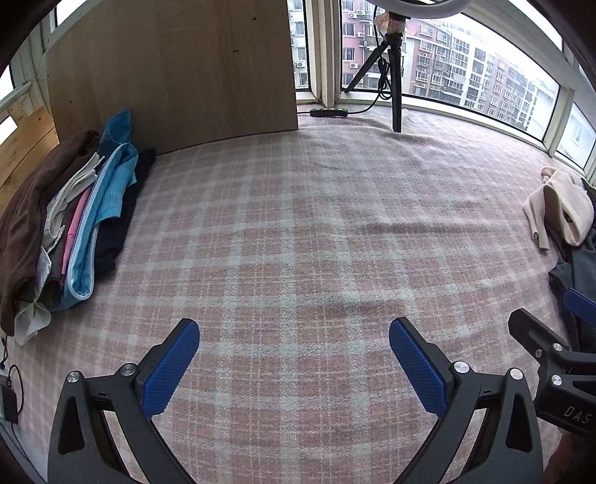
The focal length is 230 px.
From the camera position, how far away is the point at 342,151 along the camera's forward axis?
28.9cm

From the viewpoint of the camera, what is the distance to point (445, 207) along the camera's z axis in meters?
0.221

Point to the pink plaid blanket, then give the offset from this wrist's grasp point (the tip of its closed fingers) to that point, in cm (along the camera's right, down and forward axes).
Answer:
(298, 242), offset (0.4, -4.4, 7.6)

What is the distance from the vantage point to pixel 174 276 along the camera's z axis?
0.195m

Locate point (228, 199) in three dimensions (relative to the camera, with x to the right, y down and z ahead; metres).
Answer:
(-0.075, -0.060, 0.249)

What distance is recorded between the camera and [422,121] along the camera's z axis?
363 mm

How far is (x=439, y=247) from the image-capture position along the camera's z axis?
0.627 ft

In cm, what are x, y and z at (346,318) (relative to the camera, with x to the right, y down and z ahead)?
(3.9, 5.0, 16.3)

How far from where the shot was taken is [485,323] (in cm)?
14.2

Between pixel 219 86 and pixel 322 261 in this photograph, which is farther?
pixel 219 86

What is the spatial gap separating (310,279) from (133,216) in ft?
0.817

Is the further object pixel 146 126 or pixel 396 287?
pixel 146 126

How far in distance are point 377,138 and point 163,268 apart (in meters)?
0.343

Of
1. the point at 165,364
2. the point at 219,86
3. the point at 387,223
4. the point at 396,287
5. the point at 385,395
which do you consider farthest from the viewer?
the point at 219,86

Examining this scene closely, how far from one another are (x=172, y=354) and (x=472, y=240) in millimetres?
274

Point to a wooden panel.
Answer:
(178, 70)

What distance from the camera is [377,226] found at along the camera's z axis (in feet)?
0.681

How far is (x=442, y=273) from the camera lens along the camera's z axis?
17.6cm

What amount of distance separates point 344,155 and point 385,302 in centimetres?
20.7
